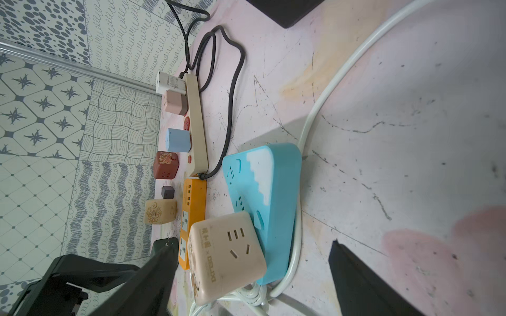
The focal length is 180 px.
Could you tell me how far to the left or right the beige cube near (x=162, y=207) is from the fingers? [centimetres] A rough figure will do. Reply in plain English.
My estimate is 23 centimetres left.

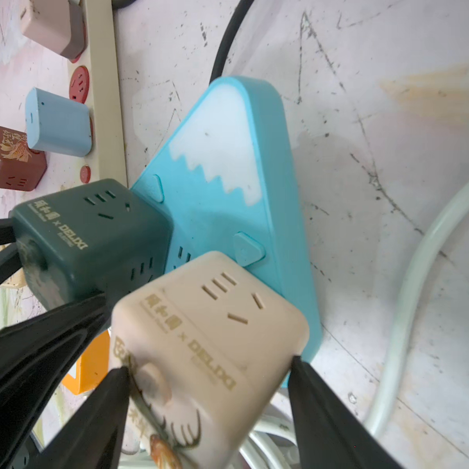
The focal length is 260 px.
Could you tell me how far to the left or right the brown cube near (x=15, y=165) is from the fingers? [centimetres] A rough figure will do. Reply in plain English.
My estimate is 25 centimetres left.

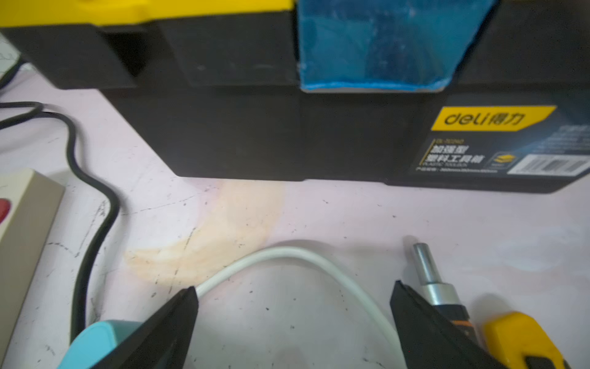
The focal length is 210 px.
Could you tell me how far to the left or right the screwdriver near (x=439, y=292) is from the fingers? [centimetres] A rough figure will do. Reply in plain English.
My estimate is 8 centimetres right.

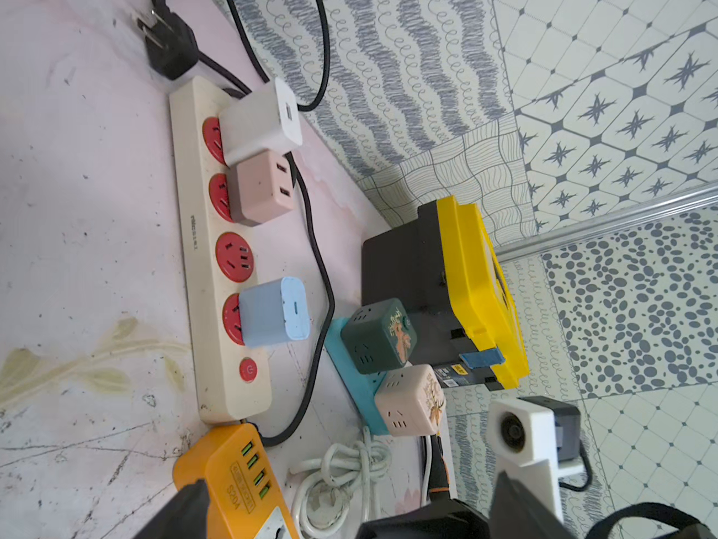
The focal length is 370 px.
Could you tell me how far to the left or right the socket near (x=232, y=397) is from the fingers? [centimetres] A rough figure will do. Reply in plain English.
My estimate is 8 centimetres left.

